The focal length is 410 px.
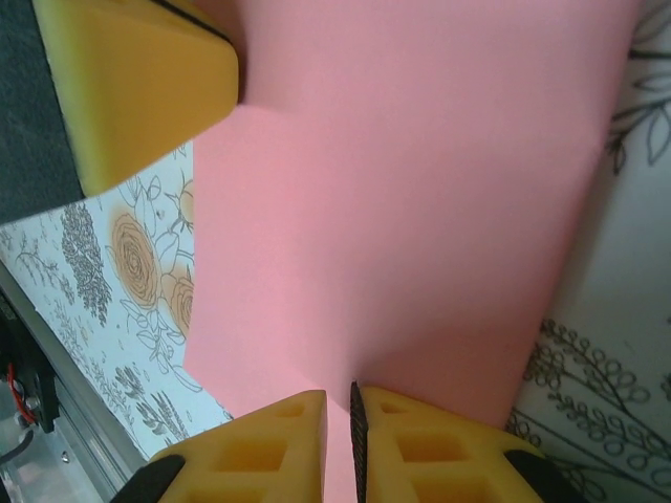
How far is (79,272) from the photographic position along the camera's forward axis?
211 mm

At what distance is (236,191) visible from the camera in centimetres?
10.7

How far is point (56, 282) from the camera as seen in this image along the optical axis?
24.4 centimetres

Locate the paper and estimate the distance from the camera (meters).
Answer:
[409, 189], 0.073 meters

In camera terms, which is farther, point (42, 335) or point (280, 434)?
point (42, 335)

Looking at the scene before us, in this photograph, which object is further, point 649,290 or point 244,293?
point 244,293

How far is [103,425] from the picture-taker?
0.249m

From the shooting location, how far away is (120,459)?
0.241 m

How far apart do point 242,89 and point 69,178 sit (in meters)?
0.043

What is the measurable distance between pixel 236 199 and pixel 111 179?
0.034 m

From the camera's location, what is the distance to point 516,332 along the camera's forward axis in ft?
0.217

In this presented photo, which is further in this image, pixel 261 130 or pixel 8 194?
pixel 261 130

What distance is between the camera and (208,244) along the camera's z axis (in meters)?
0.121

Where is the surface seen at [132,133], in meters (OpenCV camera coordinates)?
(-0.039, -0.022, 0.076)

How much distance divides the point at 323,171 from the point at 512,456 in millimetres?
61

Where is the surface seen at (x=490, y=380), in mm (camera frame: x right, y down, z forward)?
(26, 23, 71)

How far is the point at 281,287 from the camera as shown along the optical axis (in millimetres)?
103

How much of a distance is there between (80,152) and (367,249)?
5.6 centimetres
